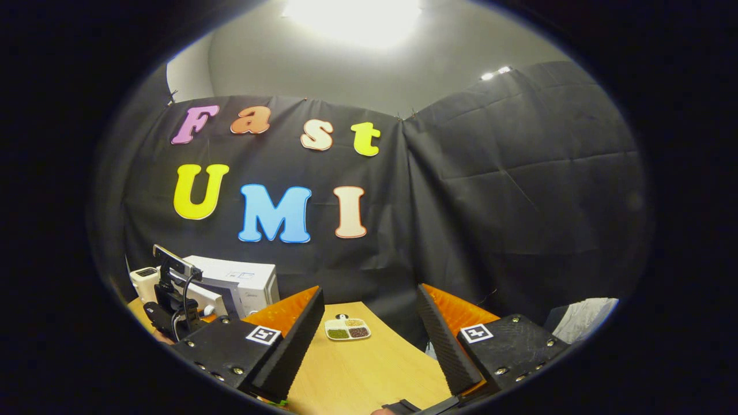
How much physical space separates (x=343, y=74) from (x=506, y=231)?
6.327 feet

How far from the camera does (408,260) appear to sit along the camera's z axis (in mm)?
968

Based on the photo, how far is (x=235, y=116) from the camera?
708mm

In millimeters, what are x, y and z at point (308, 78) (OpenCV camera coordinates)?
(-605, -1458, 1266)

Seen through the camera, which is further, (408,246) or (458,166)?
(408,246)

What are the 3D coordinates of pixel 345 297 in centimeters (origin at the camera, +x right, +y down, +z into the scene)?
(-13.0, 50.6, 85.7)

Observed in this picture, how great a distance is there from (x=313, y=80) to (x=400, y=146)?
1.220m

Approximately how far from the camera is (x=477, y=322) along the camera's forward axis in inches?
3.09

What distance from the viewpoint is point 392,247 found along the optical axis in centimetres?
98.4

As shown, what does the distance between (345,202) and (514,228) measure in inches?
31.35

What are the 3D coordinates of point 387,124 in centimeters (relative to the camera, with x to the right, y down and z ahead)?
(11.7, -67.8, 114.6)

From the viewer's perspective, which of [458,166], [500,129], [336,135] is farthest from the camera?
[336,135]

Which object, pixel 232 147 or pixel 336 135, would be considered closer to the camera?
pixel 232 147

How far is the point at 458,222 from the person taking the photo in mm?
794

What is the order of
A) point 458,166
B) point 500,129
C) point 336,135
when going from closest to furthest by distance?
1. point 500,129
2. point 458,166
3. point 336,135

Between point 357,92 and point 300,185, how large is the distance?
1249mm

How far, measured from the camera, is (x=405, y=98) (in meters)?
1.482

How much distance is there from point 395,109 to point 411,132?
475mm

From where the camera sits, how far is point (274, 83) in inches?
44.76

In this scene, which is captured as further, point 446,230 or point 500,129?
point 446,230

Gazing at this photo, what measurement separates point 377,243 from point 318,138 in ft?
2.427

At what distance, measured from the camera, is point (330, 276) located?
2.804ft

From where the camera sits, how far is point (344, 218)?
0.938 m
